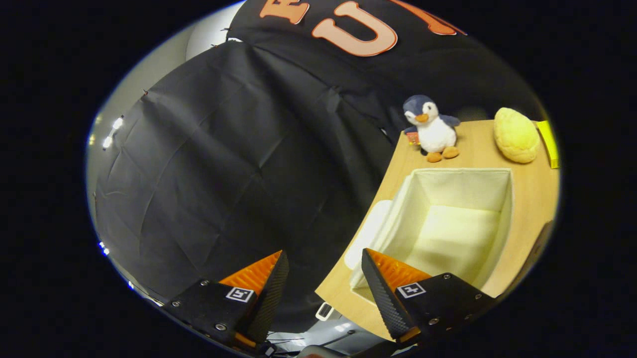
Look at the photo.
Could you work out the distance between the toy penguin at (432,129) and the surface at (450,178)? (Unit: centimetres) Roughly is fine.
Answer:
23 cm.
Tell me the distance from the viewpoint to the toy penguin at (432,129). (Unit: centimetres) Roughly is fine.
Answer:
36 cm.
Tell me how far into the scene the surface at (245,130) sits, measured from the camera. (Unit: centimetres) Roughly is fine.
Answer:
66 cm.
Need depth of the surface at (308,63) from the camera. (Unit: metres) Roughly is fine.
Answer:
0.66 m.
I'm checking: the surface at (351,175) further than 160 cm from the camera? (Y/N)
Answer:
N.
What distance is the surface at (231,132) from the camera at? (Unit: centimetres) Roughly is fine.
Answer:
64 cm.
